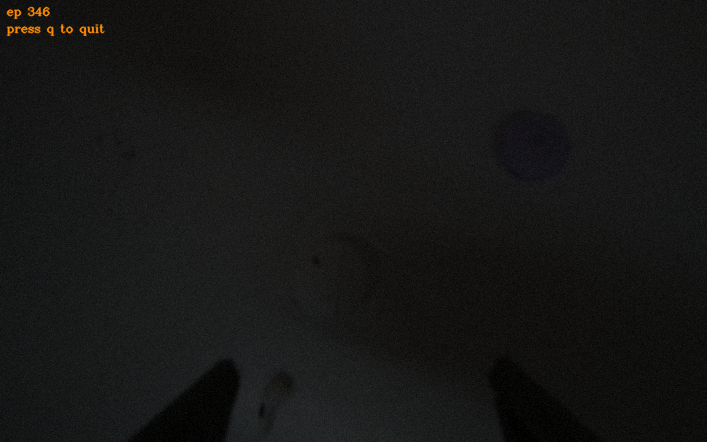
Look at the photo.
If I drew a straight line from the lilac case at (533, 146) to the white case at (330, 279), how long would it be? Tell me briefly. Straight line: 16.5 cm.
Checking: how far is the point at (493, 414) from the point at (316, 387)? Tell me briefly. Estimated: 11.6 cm.
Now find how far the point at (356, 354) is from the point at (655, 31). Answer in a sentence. I get 35.3 cm.
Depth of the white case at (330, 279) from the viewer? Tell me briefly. Roughly 17.8 cm.
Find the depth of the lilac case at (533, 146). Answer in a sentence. I'd estimate 18.8 cm.
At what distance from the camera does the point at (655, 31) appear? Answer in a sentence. It's 22.4 cm away.
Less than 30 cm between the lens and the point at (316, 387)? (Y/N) Y
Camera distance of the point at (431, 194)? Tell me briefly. 20.7 cm.
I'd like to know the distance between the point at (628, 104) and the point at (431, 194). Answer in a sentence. That's roughly 17.7 cm.
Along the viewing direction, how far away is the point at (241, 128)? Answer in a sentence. The depth is 23.2 cm.
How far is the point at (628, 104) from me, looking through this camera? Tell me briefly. Approximately 21.2 cm.
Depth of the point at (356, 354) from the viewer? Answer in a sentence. That's 18.7 cm.
